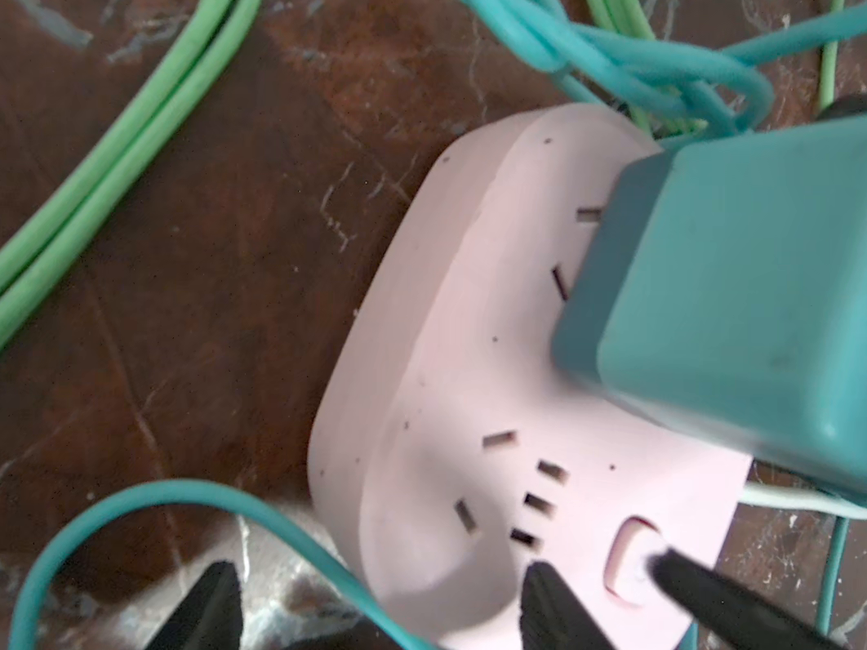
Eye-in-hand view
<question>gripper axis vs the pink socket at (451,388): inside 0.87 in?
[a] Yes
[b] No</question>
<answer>b</answer>
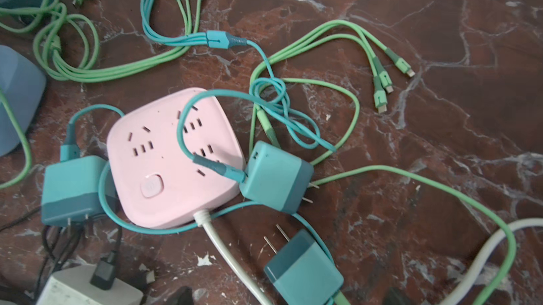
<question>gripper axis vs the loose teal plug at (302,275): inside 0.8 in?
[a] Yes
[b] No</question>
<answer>b</answer>
